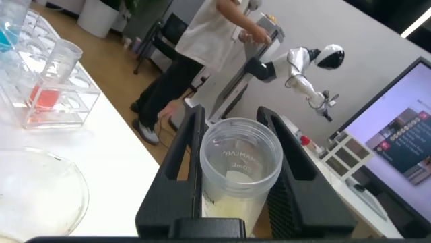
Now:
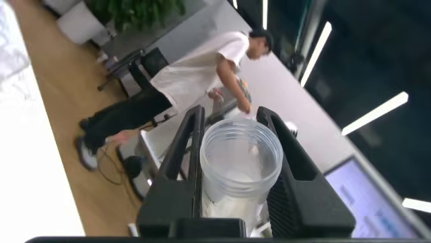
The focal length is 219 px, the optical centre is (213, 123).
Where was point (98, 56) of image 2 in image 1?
[123, 42]
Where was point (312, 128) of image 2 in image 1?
[361, 42]
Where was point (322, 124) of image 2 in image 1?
[373, 33]
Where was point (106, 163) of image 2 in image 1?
[165, 135]
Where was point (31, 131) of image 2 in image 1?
[102, 113]
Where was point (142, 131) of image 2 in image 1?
[186, 99]
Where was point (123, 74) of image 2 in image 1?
[151, 52]
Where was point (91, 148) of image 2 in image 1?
[149, 126]
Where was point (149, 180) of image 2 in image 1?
hidden
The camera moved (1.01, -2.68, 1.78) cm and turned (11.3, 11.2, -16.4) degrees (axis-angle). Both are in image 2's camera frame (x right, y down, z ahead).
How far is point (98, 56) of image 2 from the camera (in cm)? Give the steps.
Match in image 1: (123, 42)
Lens distortion: small
Corrected for the turn = (123, 42) rotated by (-11.3, -11.2, 16.4) degrees = (99, 54)
Parallax in y = 54 - 56 = -2 px, too small to triangulate
Estimated depth ≈ 308.4 cm
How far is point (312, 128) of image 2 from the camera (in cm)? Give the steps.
Match in image 1: (361, 42)
Lens distortion: small
Corrected for the turn = (361, 42) rotated by (-11.3, -11.2, 16.4) degrees = (311, 126)
Parallax in y = 126 - 128 = -2 px, too small to triangulate
Estimated depth ≈ 298.2 cm
